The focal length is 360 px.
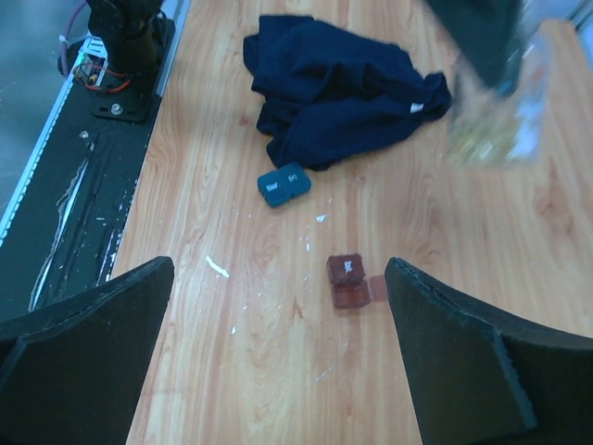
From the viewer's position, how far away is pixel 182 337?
14.37 inches

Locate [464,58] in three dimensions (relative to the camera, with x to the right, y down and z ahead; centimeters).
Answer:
(9.5, -9.0, 19.9)

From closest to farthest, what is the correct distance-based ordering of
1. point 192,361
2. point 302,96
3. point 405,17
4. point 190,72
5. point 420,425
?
point 420,425, point 192,361, point 302,96, point 190,72, point 405,17

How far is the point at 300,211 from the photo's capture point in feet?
1.46

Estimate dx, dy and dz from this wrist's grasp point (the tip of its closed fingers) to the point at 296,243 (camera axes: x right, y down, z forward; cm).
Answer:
(1.0, 0.8, 27.6)

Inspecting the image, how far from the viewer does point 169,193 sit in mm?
432

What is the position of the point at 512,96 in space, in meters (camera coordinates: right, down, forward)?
(0.123, -0.069, 0.200)

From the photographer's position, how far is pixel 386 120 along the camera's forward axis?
0.47 metres

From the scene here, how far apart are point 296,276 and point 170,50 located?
386 millimetres

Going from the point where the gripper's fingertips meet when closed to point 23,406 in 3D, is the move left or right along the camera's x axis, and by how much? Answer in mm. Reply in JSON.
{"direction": "left", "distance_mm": 47}

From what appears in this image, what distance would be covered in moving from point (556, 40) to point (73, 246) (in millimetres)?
858

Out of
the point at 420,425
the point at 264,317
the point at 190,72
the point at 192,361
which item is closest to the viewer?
the point at 420,425

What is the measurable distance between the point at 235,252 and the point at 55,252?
0.630 feet

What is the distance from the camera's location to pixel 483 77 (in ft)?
0.65

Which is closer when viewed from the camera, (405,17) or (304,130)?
(304,130)

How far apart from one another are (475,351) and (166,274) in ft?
0.37

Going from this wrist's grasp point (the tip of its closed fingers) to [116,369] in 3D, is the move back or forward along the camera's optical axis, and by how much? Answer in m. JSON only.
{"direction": "back", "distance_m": 0.044}

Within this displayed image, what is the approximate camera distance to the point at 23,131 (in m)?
0.44

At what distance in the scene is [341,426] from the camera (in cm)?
34.9

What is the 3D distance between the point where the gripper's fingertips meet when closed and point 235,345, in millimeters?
250

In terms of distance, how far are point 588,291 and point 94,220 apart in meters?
0.60

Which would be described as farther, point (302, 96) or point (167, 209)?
point (302, 96)

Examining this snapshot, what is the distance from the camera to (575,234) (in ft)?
1.58

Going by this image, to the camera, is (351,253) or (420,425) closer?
(420,425)

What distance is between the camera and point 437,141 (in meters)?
0.52

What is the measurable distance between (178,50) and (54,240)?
0.32 meters

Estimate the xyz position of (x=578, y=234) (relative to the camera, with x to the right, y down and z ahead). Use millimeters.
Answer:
(386, 19, 483)
